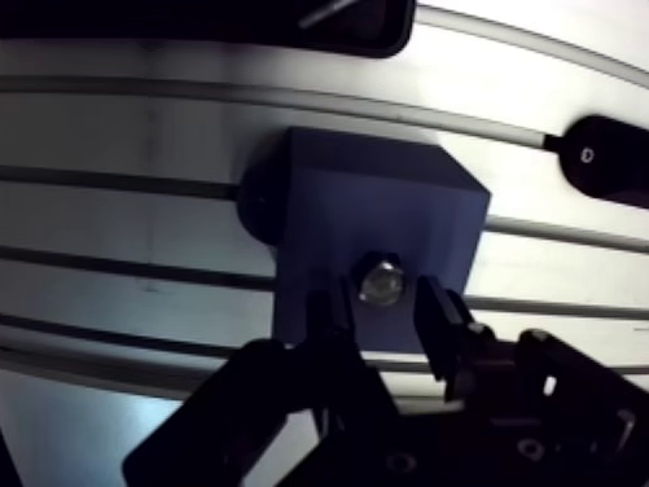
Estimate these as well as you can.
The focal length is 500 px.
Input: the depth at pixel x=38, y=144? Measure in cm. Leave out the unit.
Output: 22.4
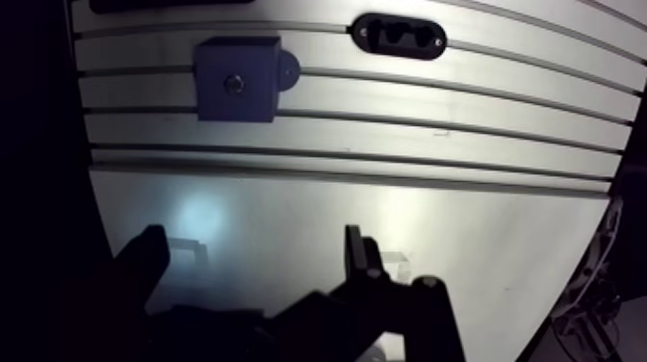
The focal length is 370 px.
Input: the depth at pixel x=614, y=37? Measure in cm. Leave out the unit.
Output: 34.8
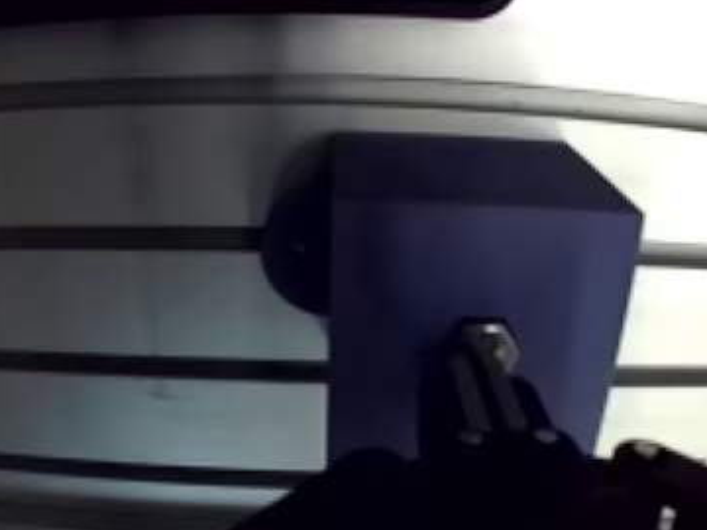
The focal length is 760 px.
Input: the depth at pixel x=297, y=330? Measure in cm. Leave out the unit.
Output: 26.0
